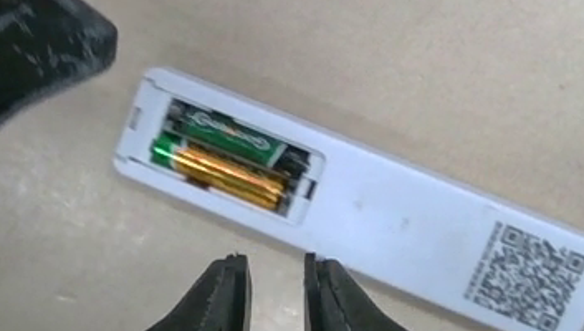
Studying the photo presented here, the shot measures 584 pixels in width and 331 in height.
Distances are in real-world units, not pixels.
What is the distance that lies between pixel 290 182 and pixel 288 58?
0.043 metres

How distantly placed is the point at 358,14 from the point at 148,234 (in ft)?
0.331

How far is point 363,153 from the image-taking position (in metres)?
0.211

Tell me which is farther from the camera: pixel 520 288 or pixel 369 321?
pixel 520 288

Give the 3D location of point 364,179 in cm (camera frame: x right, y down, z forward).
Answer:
(2.1, 0.4, 21.2)

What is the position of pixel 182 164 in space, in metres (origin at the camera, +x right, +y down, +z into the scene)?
(-0.033, 0.000, 0.219)

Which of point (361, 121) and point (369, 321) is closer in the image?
point (369, 321)

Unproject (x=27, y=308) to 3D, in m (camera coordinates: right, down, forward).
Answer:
(-0.093, 0.050, 0.252)

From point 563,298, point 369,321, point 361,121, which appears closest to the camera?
point 369,321

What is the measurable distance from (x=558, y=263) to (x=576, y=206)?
2.7 centimetres

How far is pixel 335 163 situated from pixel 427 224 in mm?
32

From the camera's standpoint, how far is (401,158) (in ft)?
0.758

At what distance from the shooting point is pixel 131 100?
239 mm

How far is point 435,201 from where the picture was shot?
0.690 ft

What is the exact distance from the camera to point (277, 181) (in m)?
0.215

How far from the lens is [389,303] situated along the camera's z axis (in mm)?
237

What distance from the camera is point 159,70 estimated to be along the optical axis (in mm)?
215

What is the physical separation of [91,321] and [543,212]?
6.12 inches

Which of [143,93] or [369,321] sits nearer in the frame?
[369,321]

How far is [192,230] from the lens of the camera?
0.793 ft

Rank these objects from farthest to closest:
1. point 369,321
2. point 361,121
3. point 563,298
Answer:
1. point 361,121
2. point 563,298
3. point 369,321

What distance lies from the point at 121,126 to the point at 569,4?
149 mm

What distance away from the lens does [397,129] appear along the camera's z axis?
0.756 ft
